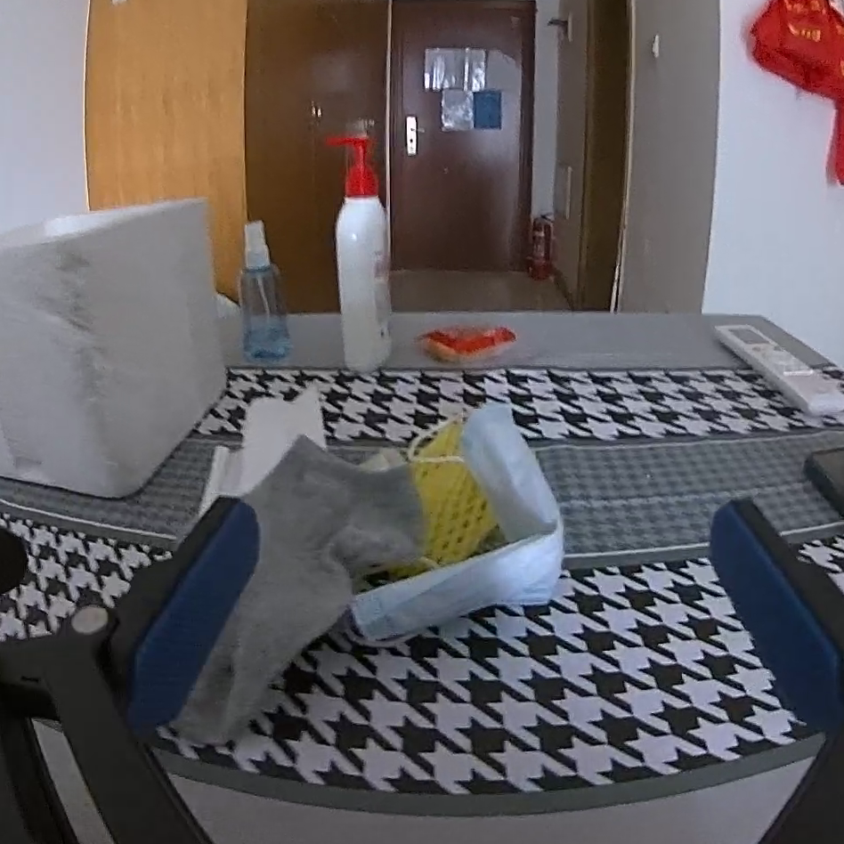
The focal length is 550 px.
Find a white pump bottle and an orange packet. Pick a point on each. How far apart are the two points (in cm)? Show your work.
White pump bottle: at (363, 283), depth ≈ 44.0 cm
Orange packet: at (467, 343), depth ≈ 48.0 cm
Difference across the image ≈ 9.8 cm
Depth difference = 48.0 - 44.0 = 4.0 cm
Distance = √(difference across the image² + depth difference²) = √(9.8² + 4.0²) = 10.6 cm
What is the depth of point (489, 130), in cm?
370.8
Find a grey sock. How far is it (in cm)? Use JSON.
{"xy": [305, 541], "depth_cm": 20.8}
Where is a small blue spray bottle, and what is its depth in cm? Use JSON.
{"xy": [263, 296], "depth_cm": 47.3}
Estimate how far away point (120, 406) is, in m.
0.27
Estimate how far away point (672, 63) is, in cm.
151.5
